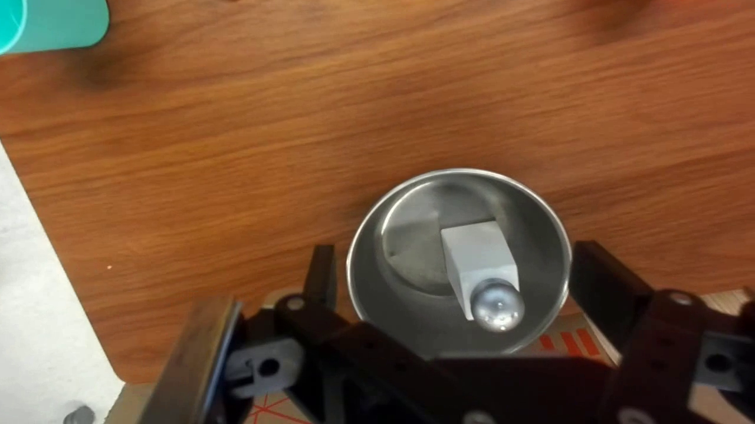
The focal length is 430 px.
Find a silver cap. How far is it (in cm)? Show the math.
Location: (496, 298)
Opposite edges: (470, 305), (524, 305)
Apparent span = 524 − 470 = 54 px
Physical span ≈ 2.6 cm
Depth = focal length × physical span ÷ apparent span = 430 × 2.6 ÷ 54 = 20.7 cm
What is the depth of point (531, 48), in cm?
23.8
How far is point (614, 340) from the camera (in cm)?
13.5
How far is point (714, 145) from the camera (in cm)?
25.1
